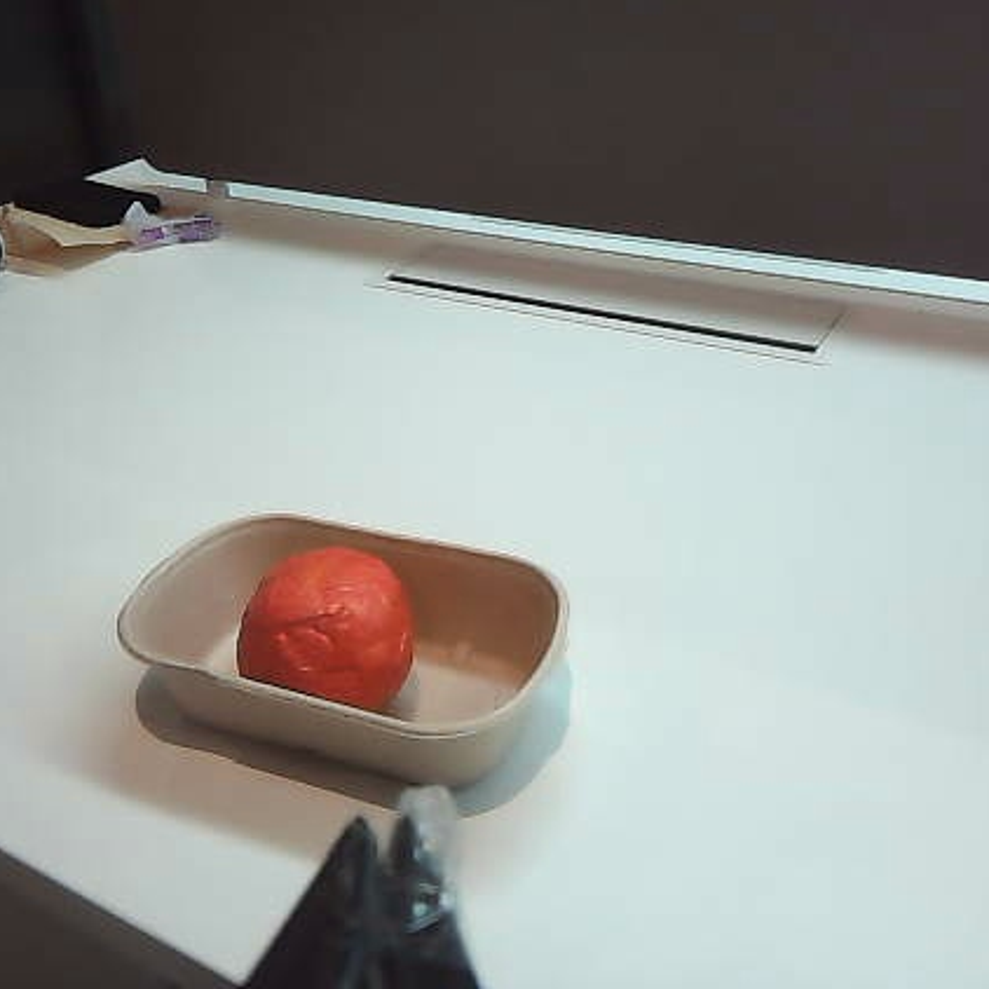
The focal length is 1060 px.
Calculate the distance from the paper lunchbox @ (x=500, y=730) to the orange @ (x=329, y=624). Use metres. 0.078
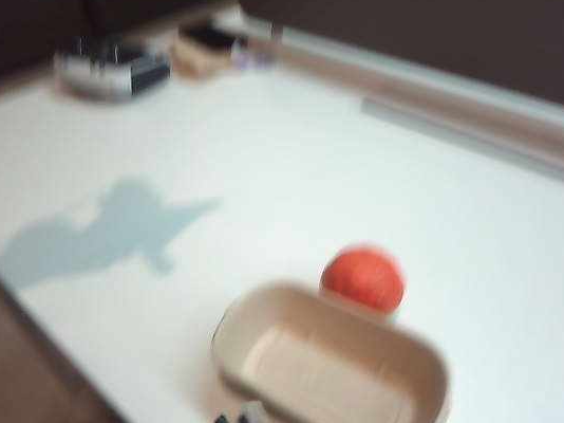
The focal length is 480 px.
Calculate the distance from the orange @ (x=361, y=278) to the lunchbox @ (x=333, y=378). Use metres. 0.090
